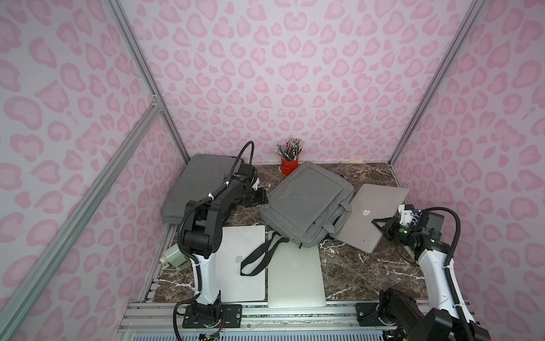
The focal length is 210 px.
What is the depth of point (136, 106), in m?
0.840
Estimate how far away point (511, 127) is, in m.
0.638
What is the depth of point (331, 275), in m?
0.839
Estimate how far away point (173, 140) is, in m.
1.099
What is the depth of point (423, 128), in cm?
101.6
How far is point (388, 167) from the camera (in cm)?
123.2
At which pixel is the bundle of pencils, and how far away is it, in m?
(290, 152), 1.113 m
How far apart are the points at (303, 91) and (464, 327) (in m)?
0.910
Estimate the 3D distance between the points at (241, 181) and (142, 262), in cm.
55.5
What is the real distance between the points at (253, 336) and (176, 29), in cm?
111.6
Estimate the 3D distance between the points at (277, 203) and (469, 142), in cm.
77.5
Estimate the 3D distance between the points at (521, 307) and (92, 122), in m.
1.383
